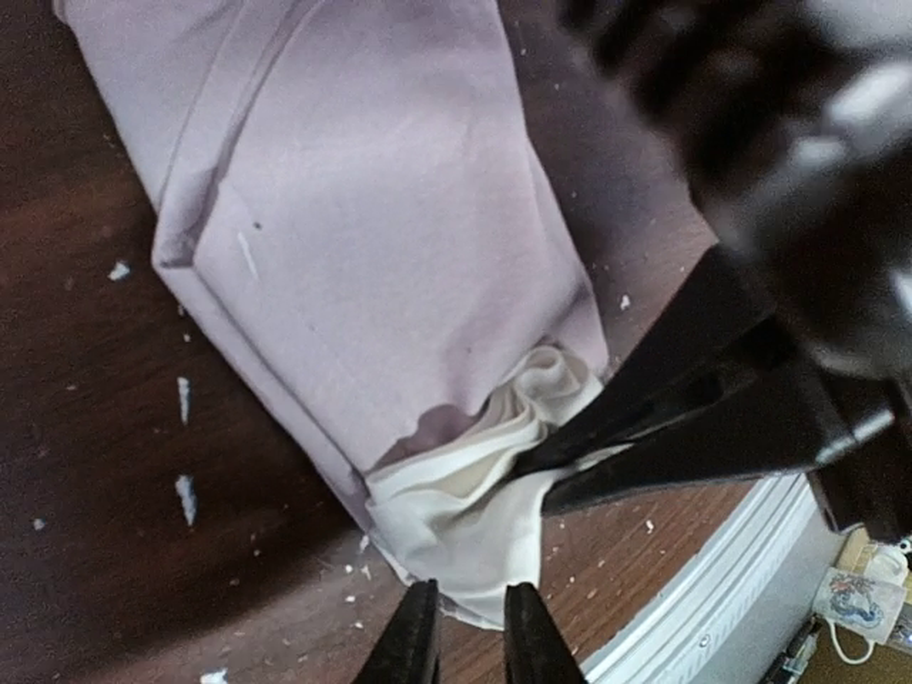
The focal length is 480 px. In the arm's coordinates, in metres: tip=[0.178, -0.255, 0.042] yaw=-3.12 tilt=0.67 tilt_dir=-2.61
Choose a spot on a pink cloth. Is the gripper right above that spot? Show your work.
Pink cloth: at (362, 238)
Going straight down, the gripper lands at: (437, 569)
Gap right in the picture ≈ -0.010 m
Gap up in the picture ≈ 0.077 m
Picture right, in the arm's axes = (cos(yaw), sin(yaw)) = (cos(-3.12), sin(-3.12)) = (-1.000, -0.022)
Picture up, in the arm's axes = (-sin(yaw), cos(yaw)) = (0.022, -1.000)
Move = gap right × picture right + gap up × picture up = -0.010 × (-1.000, -0.022) + 0.077 × (0.022, -1.000) = (0.012, -0.077) m
Goal = tip + move = (0.178, -0.255) + (0.012, -0.077) = (0.190, -0.332) m
Length of the move = √(0.012² + (-0.077)²) = 0.078 m
Lined up (within 0.02 m)? 0.078 ≥ 0.02, so no
